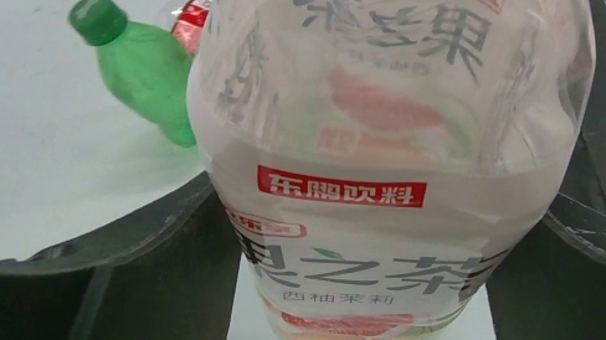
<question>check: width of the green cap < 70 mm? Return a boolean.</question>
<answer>true</answer>
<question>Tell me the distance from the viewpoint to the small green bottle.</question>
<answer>approximately 337 mm</answer>
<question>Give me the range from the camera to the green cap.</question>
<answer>approximately 308 mm</answer>
